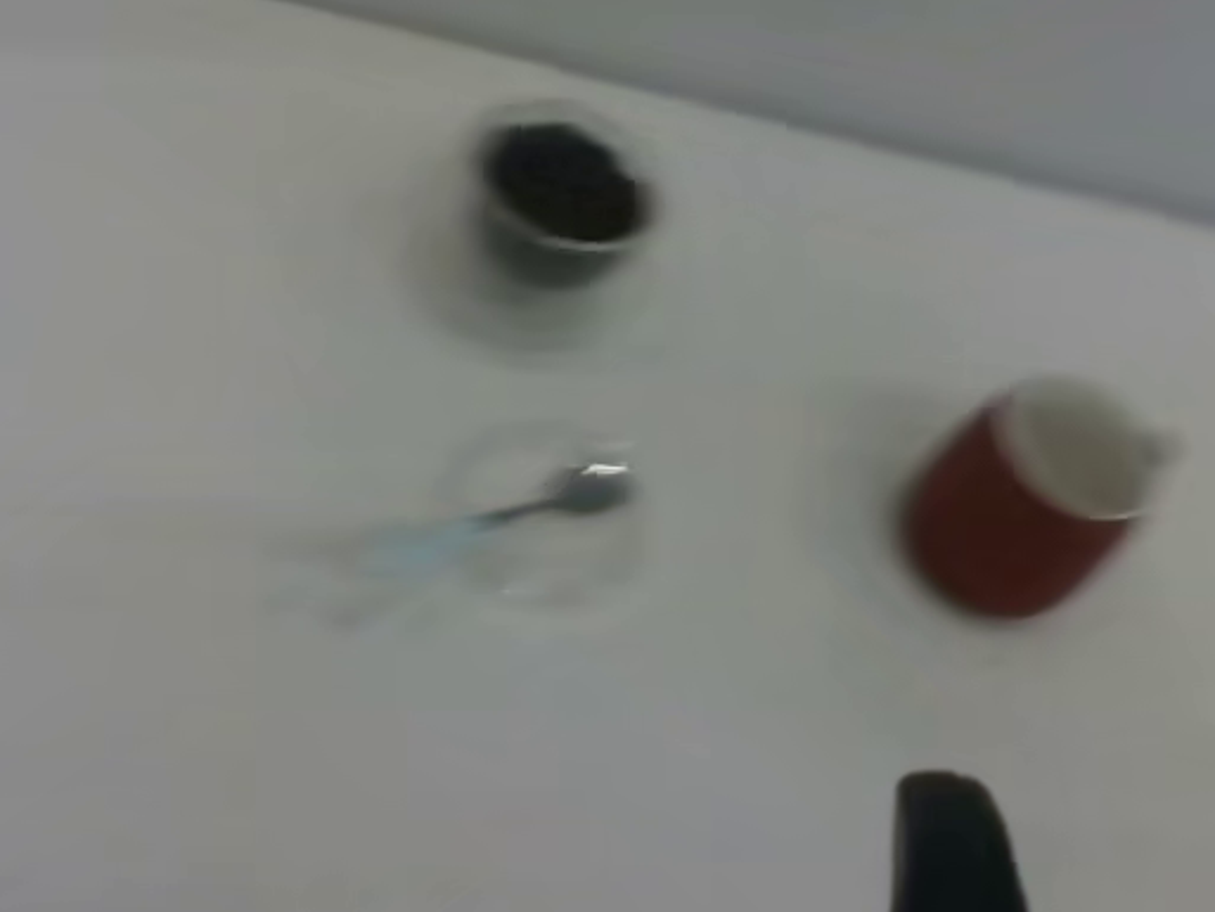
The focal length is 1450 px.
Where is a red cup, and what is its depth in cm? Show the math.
Location: (1038, 486)
Edges: (940, 592), (1119, 400)
Size in pixels = sqrt((1119 - 940)^2 + (592 - 400)^2) = 262 px
Real size ≈ 11.4 cm
Depth = focal length * real size / size in pixels = 1450 * 11.4 / 262 = 63.1 cm
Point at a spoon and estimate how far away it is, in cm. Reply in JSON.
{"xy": [593, 486], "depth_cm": 60.7}
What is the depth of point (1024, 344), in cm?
75.8
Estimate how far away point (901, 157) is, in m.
0.805
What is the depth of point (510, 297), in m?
0.648
